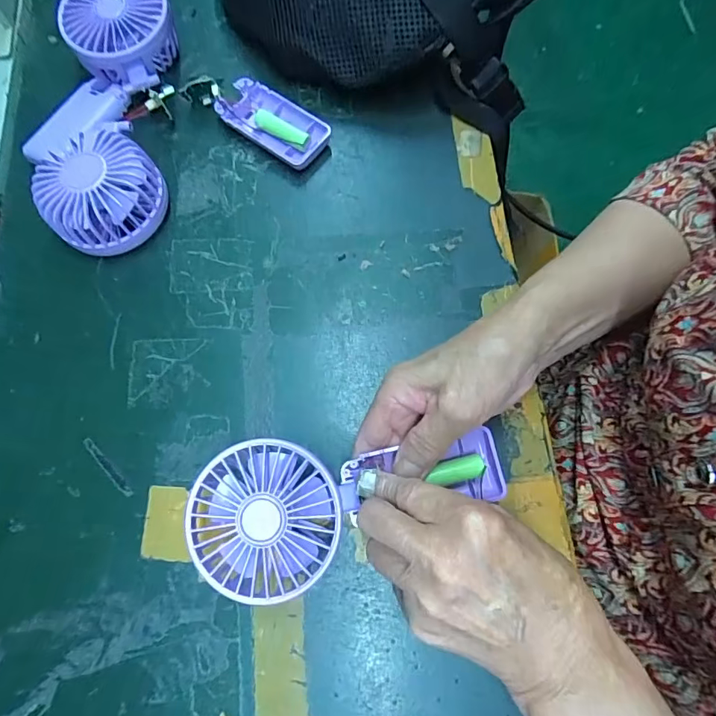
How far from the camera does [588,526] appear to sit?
309 mm

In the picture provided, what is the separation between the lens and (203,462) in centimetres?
30.2

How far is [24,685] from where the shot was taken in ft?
0.87

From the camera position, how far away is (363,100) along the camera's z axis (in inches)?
14.93

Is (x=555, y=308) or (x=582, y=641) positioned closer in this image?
(x=582, y=641)

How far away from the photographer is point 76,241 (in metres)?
0.32

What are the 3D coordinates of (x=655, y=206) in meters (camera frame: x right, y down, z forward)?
(0.183, -0.093, 0.293)

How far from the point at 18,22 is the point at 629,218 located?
0.53m

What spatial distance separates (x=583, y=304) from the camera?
0.27 m

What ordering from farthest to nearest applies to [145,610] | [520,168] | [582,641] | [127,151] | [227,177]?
[520,168]
[227,177]
[127,151]
[145,610]
[582,641]

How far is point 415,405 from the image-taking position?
0.27 metres

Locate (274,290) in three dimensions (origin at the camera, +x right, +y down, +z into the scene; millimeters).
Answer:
(-63, -50, 339)

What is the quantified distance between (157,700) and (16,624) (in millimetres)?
100

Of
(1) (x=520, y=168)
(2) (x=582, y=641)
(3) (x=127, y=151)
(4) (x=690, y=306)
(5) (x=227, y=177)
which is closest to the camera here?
(2) (x=582, y=641)

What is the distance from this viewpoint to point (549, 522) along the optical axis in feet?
0.97

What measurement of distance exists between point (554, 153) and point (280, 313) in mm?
1454

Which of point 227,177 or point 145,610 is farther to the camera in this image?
point 227,177

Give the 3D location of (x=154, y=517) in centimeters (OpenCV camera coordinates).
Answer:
(-13.2, 10.4, 29.2)

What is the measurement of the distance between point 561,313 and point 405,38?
0.787ft

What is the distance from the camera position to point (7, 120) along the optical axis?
371 mm

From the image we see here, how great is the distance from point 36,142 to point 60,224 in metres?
0.10

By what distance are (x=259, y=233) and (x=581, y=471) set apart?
28.8cm

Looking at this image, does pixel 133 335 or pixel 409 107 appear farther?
pixel 409 107
